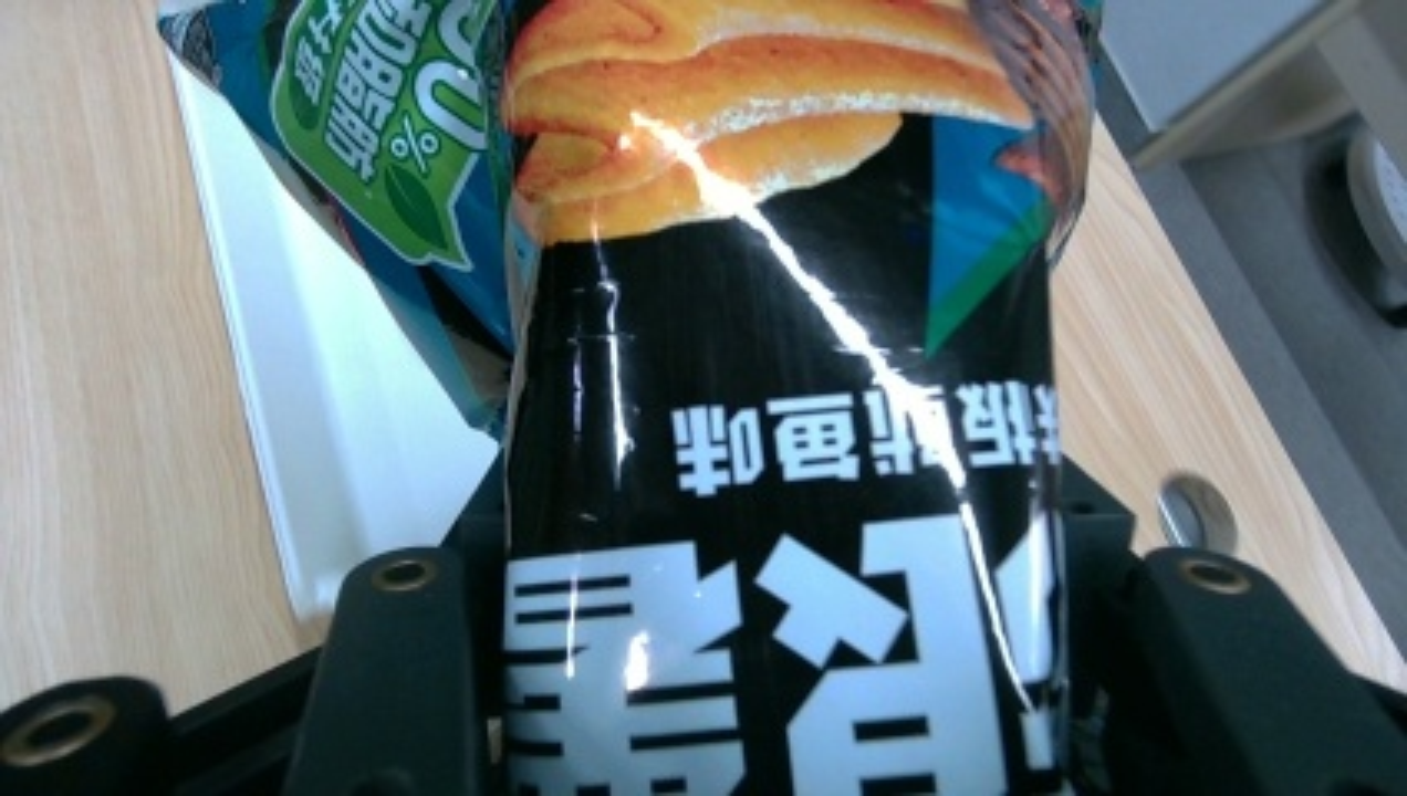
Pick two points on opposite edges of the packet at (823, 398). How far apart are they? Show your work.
Physical span ≈ 5.1 cm
Edges: (512, 398), (1056, 398)
Span in pixels = 1056 − 512 = 544 px
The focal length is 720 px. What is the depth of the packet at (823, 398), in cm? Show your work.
Depth = focal length × physical span ÷ span in pixels = 720 × 5.1 ÷ 544 = 6.7 cm
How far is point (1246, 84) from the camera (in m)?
1.186
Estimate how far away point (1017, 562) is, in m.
0.062
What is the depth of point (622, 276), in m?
0.065
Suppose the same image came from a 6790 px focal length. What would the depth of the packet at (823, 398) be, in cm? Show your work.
Depth = focal length × physical span ÷ span in pixels = 6790 × 5.1 ÷ 544 = 63.7 cm
